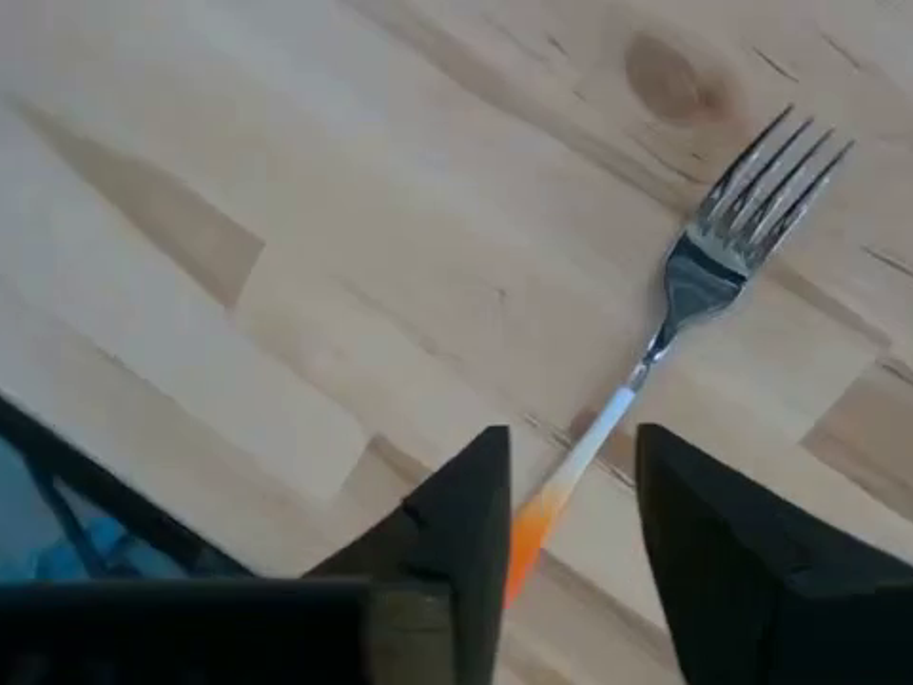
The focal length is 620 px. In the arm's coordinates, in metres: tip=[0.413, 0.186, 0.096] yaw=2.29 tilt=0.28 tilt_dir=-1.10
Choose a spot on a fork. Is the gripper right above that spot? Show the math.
Fork: pixel (708, 267)
Where the gripper would land: (635, 315)
Offset right in the picture: about 0.022 m
Offset up in the picture: about 0.016 m
Picture right, in the arm's axes = (cos(yaw), sin(yaw)) = (cos(2.29), sin(2.29)) = (-0.659, 0.752)
Picture up, in the arm's axes = (-sin(yaw), cos(yaw)) = (-0.752, -0.659)
Move = offset right * picture right + offset up * picture up = 0.022 * (-0.659, 0.752) + 0.016 * (-0.752, -0.659) = (-0.027, 0.006) m
New position = tip + move = (0.413, 0.186) + (-0.027, 0.006) = (0.386, 0.192) m
Length of the move = sqrt((-0.027)^2 + 0.006^2) = 0.028 m
Lined up (within 0.02 m)? 0.028 >= 0.02, so no
